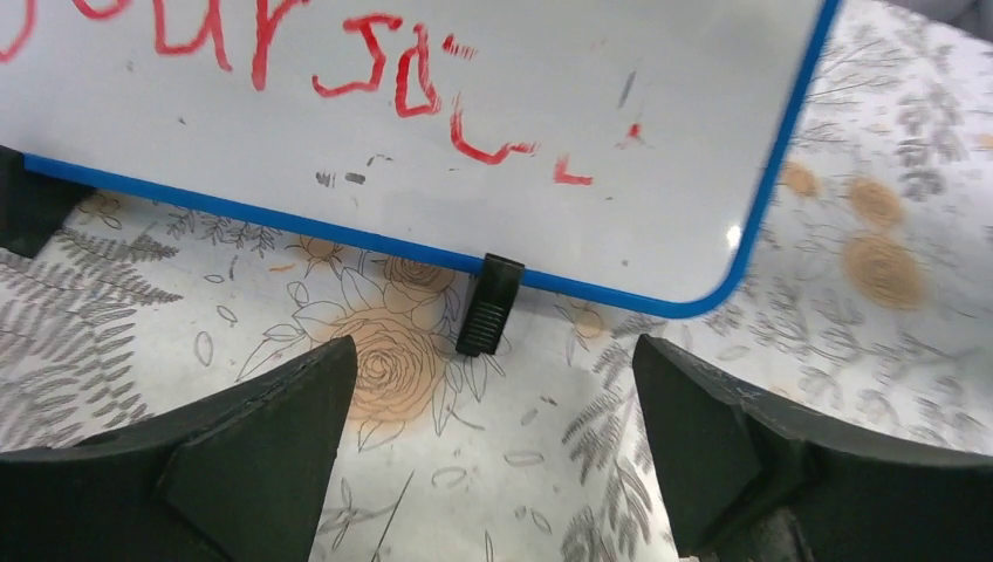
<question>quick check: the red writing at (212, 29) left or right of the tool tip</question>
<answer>left</answer>
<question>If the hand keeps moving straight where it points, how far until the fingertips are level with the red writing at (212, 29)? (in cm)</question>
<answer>7.4</answer>
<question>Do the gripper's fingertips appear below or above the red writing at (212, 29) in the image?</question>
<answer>below</answer>
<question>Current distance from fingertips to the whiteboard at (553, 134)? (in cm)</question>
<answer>6.9</answer>
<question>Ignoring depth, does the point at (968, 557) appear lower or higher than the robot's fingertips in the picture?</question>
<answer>lower</answer>
